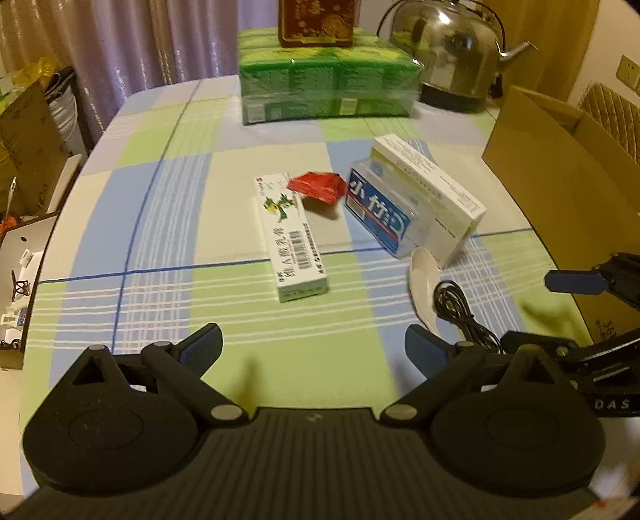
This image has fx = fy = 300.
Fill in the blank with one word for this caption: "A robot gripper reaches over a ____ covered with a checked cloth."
Table

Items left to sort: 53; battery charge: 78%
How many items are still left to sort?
53 items

Estimate the distance that separates the long white box near (289, 236) and the white spoon near (424, 288). Answer in centimetres. No need to be exact. Say it as you would aloud.
twelve centimetres

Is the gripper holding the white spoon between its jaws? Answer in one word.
No

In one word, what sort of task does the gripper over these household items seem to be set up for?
Grasping

Measure how much further back the white spoon near (424, 288) is relative to pixel (284, 449). Answer in centimetres. No need to be exact. Say it as you would aloud.
nineteen centimetres

